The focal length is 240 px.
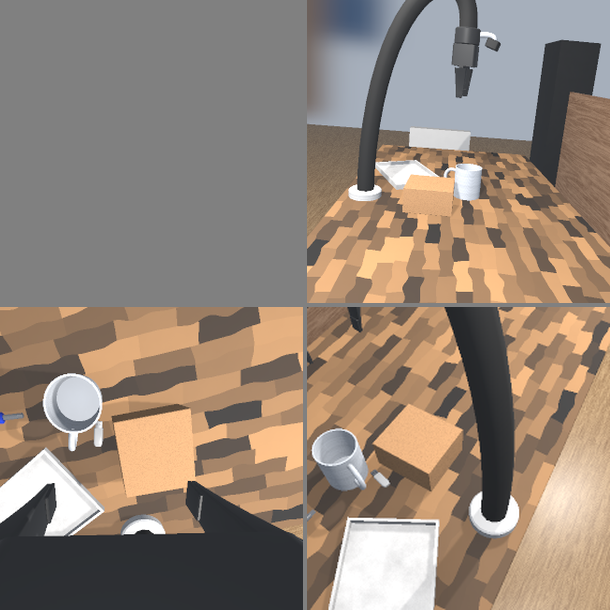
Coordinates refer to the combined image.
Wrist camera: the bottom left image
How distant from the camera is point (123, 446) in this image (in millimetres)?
369

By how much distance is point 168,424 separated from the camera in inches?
14.69

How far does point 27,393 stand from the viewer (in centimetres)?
37.4

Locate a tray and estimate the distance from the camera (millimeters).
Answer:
(22, 488), 419 millimeters

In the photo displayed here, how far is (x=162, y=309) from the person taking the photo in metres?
0.384

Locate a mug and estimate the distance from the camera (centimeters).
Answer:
(73, 404), 39.2 centimeters

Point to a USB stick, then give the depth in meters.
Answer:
(98,434), 0.415 meters

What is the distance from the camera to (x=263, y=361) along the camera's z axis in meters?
0.444

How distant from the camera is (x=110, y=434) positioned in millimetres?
426

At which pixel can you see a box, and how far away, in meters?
[155,449], 0.381 meters

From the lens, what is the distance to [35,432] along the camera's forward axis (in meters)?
0.396

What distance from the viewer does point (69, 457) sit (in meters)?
0.423
